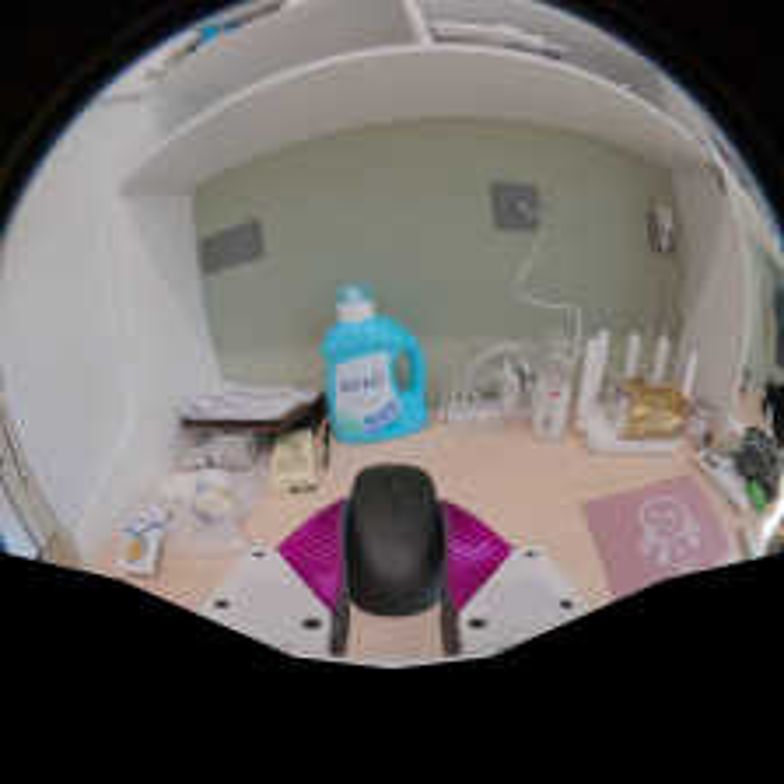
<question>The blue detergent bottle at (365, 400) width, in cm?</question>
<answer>16.4 centimeters</answer>
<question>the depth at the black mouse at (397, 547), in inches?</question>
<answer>4.5 inches</answer>
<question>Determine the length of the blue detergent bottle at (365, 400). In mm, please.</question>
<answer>255 millimeters</answer>
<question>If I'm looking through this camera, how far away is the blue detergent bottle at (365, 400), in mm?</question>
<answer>517 millimeters</answer>
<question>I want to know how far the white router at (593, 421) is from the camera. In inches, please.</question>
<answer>18.2 inches</answer>
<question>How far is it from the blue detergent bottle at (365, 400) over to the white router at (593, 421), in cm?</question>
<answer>41.2 centimeters</answer>
